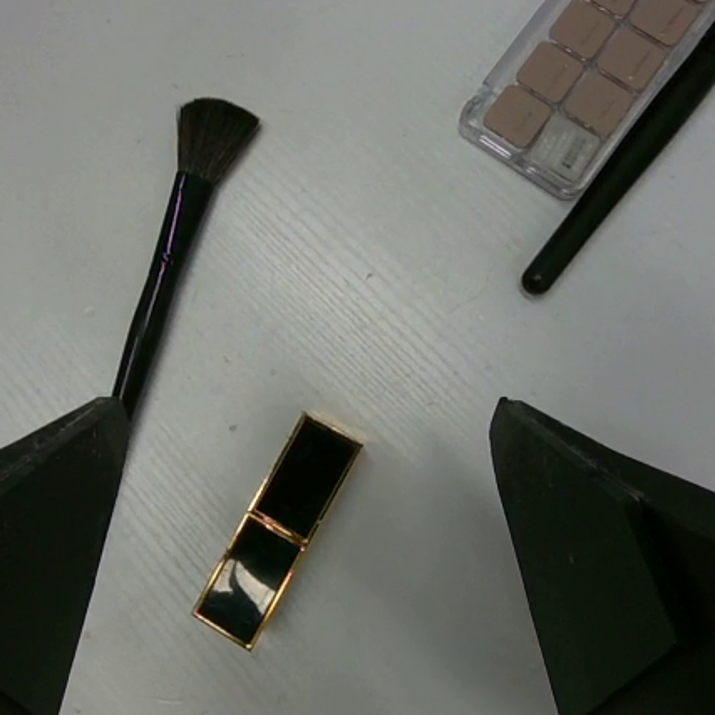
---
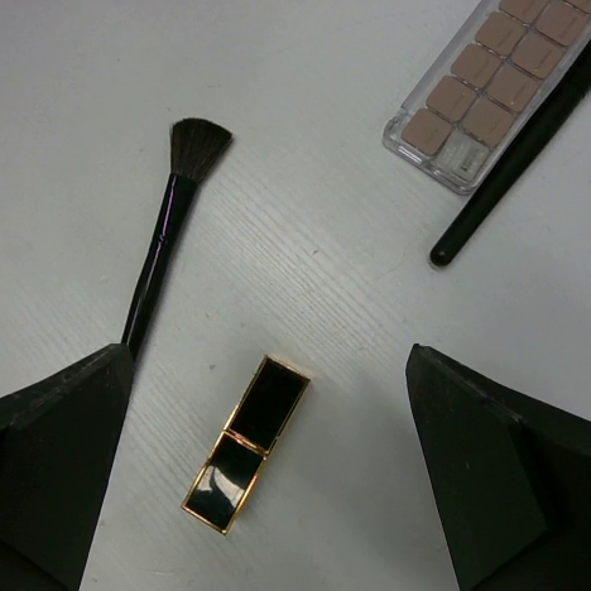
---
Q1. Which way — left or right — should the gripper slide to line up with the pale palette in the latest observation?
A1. Right.

